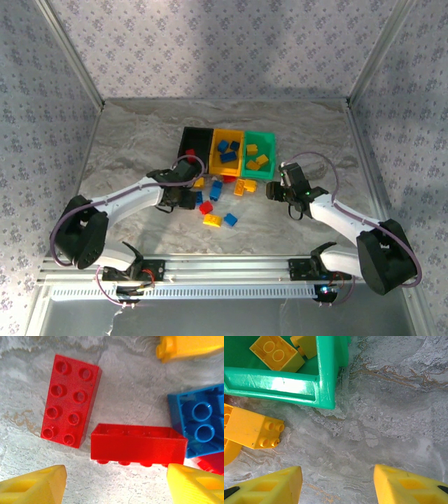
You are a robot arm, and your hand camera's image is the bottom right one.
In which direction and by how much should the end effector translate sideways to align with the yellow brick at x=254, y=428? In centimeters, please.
Should be 7.6 centimeters left.
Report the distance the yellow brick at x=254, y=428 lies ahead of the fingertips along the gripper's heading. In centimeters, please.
4.0 centimeters more.
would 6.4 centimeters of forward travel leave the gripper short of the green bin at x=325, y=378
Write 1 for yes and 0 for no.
0
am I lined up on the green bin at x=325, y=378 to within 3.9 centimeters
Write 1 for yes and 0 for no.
0
